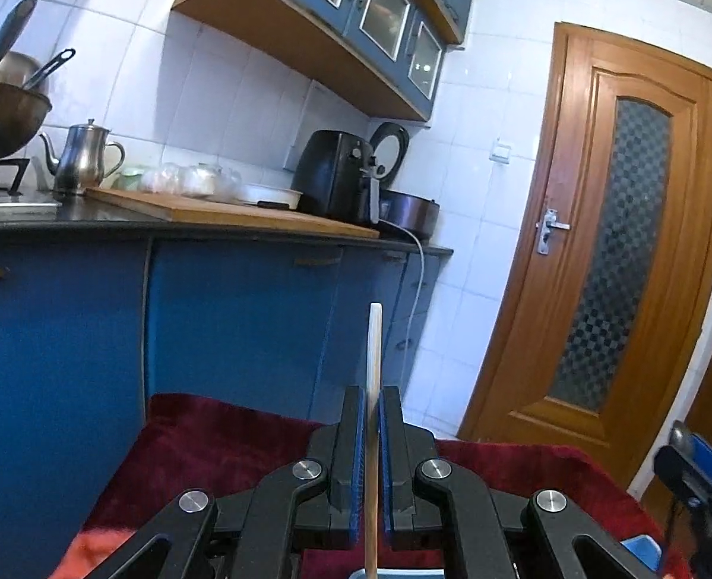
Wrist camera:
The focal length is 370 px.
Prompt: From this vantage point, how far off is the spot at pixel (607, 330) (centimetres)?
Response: 117.6

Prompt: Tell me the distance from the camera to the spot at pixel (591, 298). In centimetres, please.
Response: 120.1

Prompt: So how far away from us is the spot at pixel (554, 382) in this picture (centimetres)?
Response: 129.1

